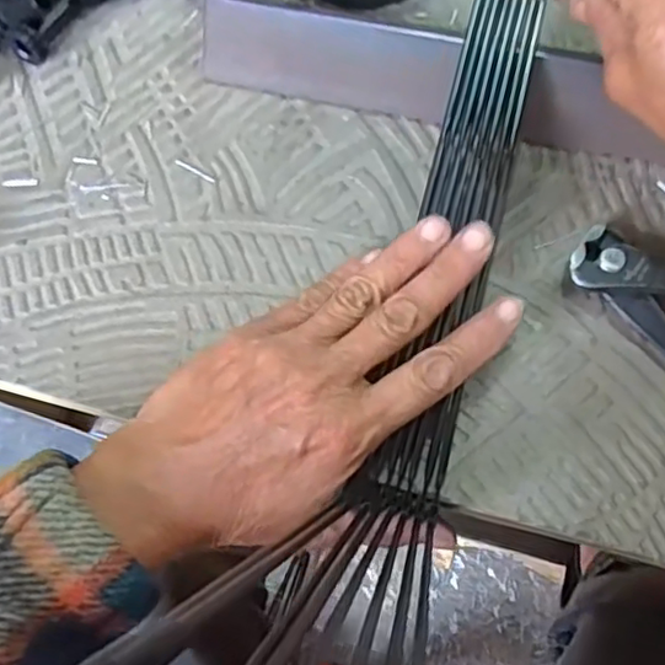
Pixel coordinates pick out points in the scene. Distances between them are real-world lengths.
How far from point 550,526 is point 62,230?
0.239m

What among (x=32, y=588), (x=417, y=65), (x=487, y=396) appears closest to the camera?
(x=32, y=588)

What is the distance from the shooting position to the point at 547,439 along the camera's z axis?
11.14 inches

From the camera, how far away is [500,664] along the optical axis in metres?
0.982

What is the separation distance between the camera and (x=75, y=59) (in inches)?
14.09

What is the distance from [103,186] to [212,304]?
77mm

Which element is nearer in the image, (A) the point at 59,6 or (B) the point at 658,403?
(B) the point at 658,403

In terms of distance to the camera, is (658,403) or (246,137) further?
(246,137)

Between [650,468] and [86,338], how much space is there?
233 millimetres

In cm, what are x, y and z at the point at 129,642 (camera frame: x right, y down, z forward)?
(-7.7, 11.9, 28.0)

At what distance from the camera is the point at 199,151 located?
0.337 m

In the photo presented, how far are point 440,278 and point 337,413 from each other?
0.065 meters

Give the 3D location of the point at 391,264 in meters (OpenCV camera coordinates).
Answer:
(0.023, -0.025, 0.285)

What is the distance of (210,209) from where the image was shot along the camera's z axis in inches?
12.89

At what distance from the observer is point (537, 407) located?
28.7cm

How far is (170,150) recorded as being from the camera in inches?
13.30

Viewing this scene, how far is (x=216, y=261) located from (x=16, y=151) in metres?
0.109

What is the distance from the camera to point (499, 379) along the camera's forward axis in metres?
0.293

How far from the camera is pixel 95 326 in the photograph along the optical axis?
314 millimetres

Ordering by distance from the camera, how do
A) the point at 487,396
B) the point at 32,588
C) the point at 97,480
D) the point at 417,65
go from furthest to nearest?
the point at 417,65 > the point at 487,396 > the point at 97,480 > the point at 32,588

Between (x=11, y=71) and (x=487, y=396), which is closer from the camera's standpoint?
(x=487, y=396)

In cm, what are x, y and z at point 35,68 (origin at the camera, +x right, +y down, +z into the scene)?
(-13.6, -12.1, 35.7)

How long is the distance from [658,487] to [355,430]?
120 mm
